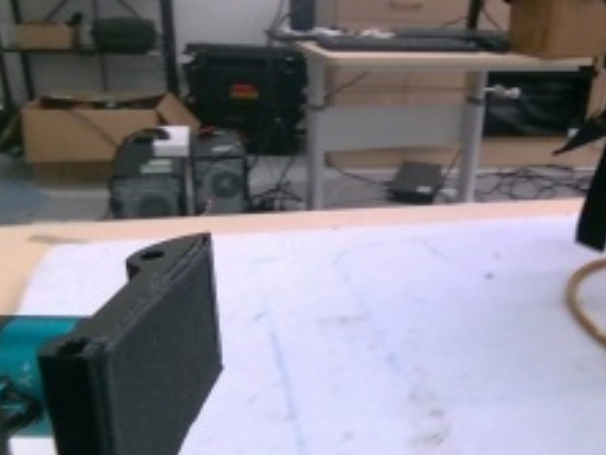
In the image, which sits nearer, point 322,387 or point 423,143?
point 322,387

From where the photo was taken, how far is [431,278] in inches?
14.58

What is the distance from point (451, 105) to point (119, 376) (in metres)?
2.07

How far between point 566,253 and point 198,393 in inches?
14.40

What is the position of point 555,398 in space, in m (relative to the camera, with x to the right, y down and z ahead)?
(0.115, 0.078, 0.258)

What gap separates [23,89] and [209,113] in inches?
35.28

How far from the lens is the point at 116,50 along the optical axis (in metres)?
2.76

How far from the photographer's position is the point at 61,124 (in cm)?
235.8

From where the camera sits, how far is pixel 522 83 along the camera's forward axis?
2680 millimetres

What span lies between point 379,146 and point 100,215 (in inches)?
39.40

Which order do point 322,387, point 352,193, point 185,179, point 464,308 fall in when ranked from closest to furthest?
point 322,387 → point 464,308 → point 185,179 → point 352,193

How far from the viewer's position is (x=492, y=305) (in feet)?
1.11

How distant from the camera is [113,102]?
8.516 ft

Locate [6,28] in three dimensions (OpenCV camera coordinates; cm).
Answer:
(-133.3, -90.5, 291.4)

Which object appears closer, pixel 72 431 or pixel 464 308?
pixel 72 431

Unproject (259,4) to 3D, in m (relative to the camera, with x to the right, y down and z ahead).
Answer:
(-0.201, -1.079, 2.947)

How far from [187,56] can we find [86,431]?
2.92 meters

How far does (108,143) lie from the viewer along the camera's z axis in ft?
7.84

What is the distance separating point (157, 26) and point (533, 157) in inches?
75.48

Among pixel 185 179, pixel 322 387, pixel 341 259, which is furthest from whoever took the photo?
pixel 185 179

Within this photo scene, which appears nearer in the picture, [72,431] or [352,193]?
[72,431]

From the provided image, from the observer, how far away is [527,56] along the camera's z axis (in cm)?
156.5

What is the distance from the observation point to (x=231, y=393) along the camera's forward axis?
10.61 inches
